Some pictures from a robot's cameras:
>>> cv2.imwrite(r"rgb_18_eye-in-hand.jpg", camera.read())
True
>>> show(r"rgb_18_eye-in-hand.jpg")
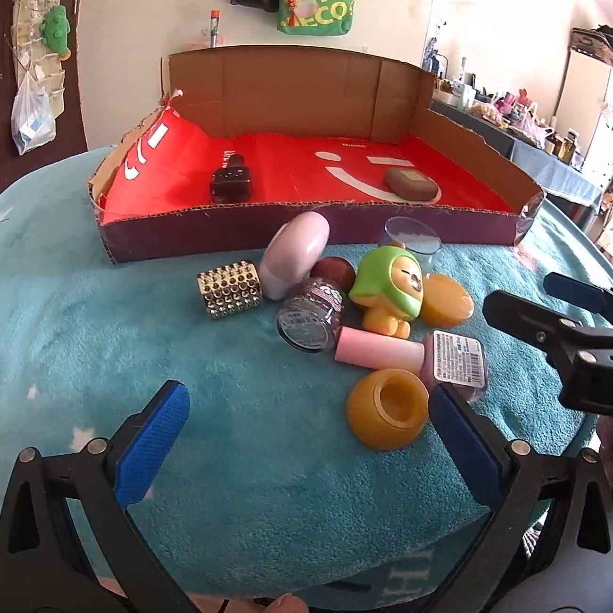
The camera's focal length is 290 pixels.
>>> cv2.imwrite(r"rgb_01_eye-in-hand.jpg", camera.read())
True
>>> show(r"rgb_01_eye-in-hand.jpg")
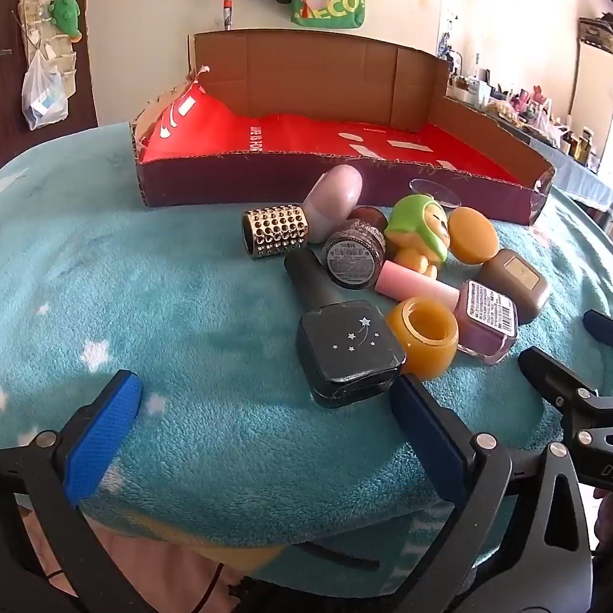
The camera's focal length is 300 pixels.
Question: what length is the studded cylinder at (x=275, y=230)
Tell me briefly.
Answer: Approximately 3.4 centimeters.

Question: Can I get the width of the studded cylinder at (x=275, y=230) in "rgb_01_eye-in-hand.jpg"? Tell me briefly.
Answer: Close to 2.4 centimeters.

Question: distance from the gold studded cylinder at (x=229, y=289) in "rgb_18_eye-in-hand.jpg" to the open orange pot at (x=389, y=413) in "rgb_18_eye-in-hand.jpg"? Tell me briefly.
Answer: Estimated: 9.4 centimeters.

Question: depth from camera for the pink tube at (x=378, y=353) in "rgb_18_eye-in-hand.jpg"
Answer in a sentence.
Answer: I'd say 13.1 centimeters.

